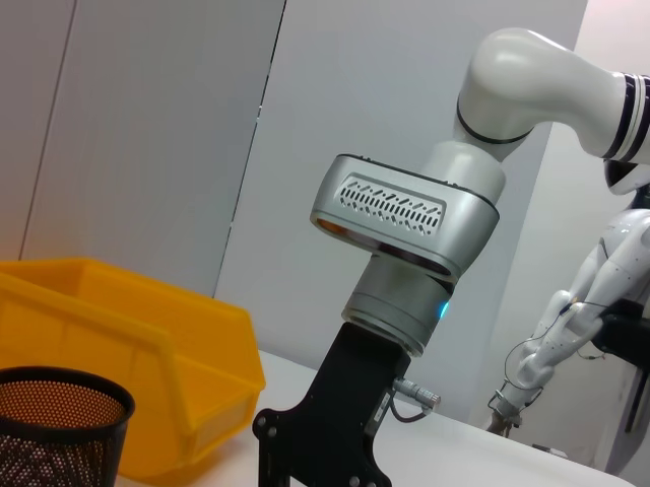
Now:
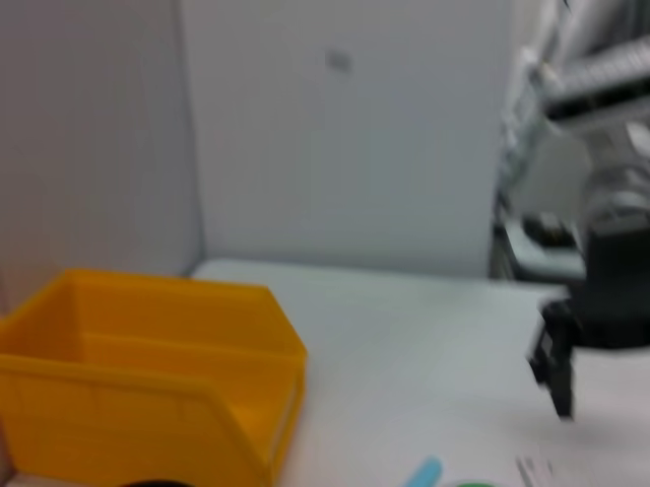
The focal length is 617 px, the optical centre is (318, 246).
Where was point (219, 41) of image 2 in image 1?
[280, 150]
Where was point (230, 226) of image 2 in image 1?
hidden
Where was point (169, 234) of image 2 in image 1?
hidden
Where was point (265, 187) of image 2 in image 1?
[280, 282]
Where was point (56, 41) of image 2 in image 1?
[151, 81]
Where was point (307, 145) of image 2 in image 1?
[327, 254]
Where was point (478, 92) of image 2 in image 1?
[489, 245]
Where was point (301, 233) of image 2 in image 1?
[299, 335]
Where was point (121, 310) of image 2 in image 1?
[115, 303]
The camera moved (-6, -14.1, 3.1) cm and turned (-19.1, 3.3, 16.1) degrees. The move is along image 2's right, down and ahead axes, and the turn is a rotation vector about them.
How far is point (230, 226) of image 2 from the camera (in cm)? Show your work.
In image 1: hidden, so can't triangulate
Depth ≈ 87.4 cm
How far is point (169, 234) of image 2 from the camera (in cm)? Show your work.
In image 1: hidden, so can't triangulate
Depth ≈ 77.5 cm
